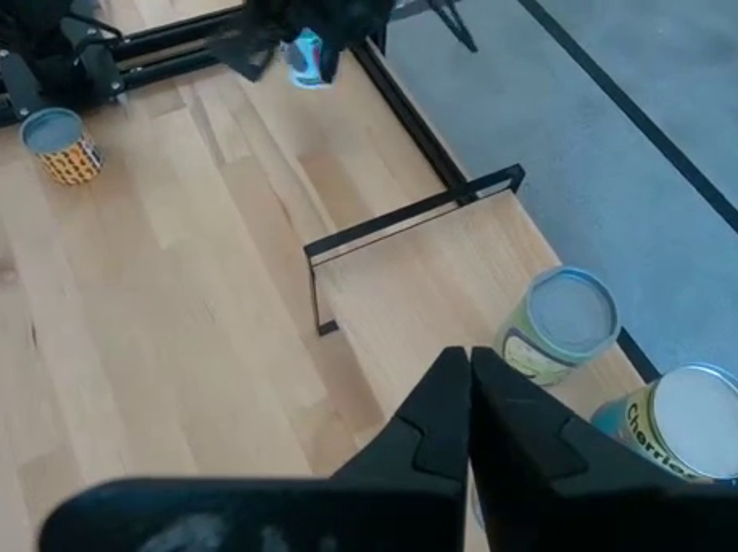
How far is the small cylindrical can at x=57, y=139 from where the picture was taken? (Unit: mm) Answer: 574 millimetres
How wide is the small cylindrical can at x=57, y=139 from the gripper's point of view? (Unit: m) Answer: 0.057 metres
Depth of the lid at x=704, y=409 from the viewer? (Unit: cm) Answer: 30.7 centimetres
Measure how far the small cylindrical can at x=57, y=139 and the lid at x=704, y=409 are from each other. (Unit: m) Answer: 0.668 metres
